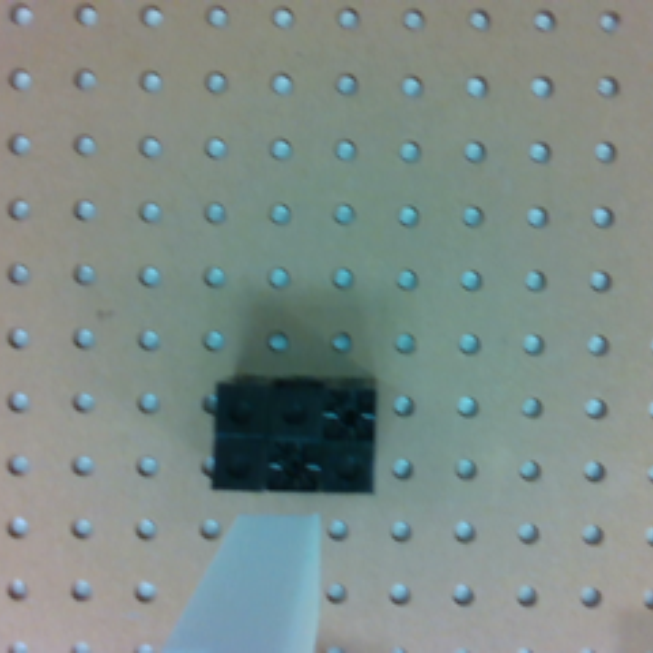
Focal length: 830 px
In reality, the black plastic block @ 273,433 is 1.5 inches wide.
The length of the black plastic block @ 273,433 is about 2.2 inches.
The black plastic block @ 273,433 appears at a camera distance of 11.3 inches.
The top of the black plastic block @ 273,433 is 1.5 inches above the table.
